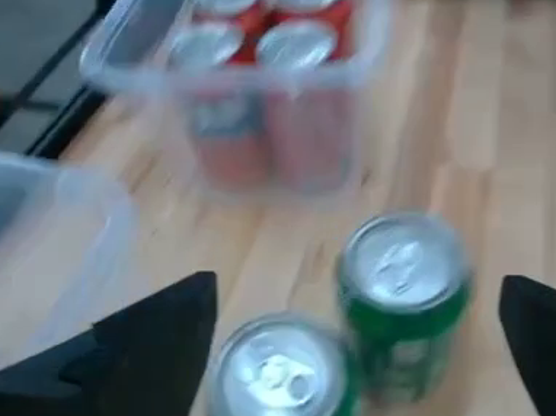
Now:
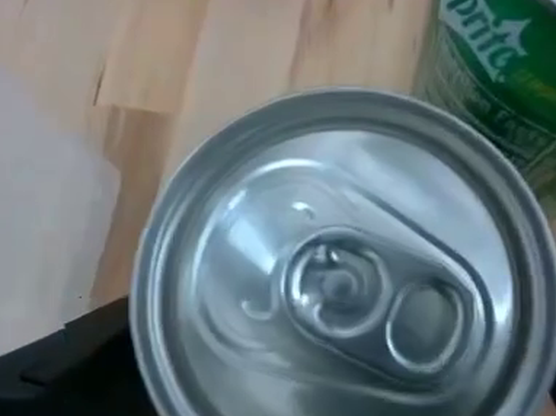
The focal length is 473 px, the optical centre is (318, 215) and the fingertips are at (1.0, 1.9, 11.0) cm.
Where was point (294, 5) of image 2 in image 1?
[298, 254]
